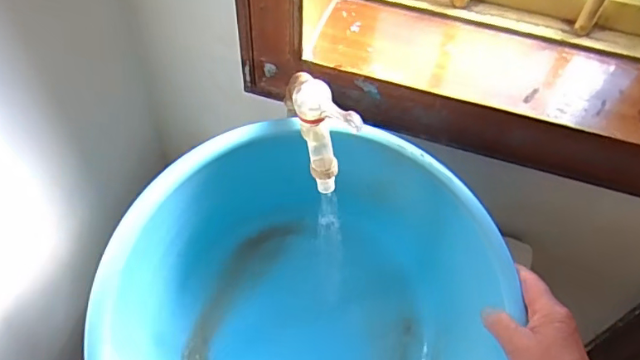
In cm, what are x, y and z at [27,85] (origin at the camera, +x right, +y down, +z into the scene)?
(-26.8, -8.6, 47.2)

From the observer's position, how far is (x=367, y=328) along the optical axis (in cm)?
58.5

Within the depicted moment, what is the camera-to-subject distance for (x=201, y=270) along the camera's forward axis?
1.853 feet

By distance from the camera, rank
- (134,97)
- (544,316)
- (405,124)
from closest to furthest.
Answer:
1. (544,316)
2. (405,124)
3. (134,97)

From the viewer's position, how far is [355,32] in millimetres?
547

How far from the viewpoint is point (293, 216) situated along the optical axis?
0.599 metres

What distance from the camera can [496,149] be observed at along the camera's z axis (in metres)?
0.532

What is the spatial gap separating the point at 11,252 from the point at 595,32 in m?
0.638

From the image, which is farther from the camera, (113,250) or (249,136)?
(249,136)

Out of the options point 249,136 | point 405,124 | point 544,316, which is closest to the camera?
point 544,316

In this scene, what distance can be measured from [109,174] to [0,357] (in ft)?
0.745

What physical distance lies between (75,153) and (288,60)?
0.833 feet

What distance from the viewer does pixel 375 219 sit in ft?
1.843

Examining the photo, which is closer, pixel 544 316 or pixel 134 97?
pixel 544 316

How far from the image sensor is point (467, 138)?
530mm

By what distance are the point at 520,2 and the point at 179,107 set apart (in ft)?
1.450

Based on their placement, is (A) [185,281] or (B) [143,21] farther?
(B) [143,21]

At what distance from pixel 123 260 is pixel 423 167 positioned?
0.286m

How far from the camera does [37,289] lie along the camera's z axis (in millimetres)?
546

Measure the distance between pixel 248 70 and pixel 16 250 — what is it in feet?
0.961

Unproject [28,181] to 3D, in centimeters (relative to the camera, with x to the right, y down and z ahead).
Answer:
(-28.2, 0.1, 49.9)

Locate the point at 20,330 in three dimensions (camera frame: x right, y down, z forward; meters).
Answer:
(-0.310, 0.156, 0.534)

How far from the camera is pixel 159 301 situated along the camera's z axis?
0.497 meters
